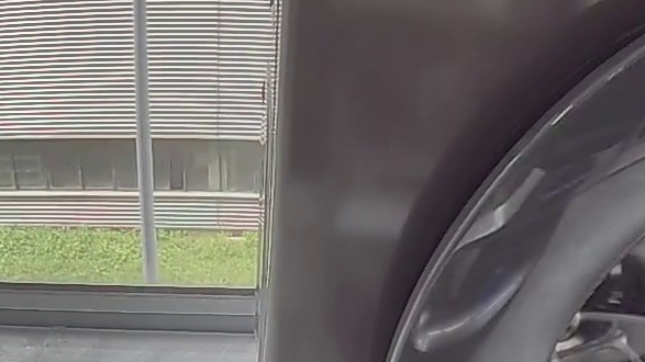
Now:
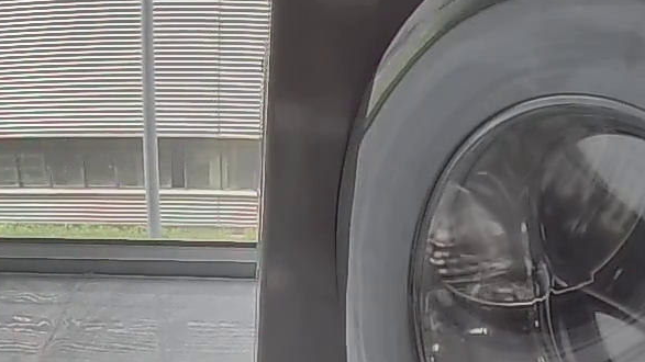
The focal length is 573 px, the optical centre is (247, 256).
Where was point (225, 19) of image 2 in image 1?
[223, 19]
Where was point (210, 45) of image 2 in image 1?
[207, 45]
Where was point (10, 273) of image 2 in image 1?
out of view
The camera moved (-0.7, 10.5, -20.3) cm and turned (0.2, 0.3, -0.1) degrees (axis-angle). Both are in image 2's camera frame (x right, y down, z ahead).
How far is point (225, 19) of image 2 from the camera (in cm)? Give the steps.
Same point in image 1: (223, 19)
Lens distortion: too large to triangulate
Depth: about 114.3 cm
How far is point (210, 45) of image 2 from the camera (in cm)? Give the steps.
Same point in image 1: (207, 45)
Lens distortion: too large to triangulate
Depth: about 116.8 cm
